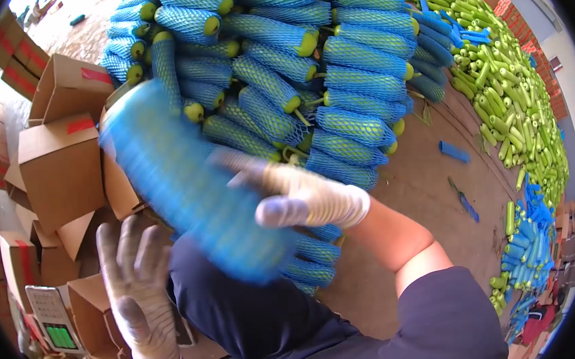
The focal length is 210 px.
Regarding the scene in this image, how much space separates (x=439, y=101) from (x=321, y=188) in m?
0.945

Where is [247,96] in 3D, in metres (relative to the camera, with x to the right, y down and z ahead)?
(-0.110, -0.230, 0.541)

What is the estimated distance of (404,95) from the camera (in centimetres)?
47.4

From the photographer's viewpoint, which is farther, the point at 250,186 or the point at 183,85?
the point at 183,85

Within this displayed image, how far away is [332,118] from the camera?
1.704 ft

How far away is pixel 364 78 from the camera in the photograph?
472 millimetres

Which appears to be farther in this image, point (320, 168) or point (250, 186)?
point (320, 168)

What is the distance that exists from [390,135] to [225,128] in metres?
0.466

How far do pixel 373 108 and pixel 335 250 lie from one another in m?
0.410

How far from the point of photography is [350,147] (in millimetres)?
541

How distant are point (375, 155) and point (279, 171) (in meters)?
0.424

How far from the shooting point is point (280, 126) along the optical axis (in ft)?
1.728

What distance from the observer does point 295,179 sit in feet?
0.670

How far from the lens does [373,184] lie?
22.98 inches

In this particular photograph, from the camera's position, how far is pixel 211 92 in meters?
0.532

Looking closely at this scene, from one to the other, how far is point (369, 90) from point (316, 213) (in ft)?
1.439

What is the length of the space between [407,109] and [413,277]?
0.475 m

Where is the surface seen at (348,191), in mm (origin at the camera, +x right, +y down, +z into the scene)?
(69, 14, 229)

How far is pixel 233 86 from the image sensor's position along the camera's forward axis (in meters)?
0.587

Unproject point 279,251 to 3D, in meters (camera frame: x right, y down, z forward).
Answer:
(-0.007, 0.069, 0.191)
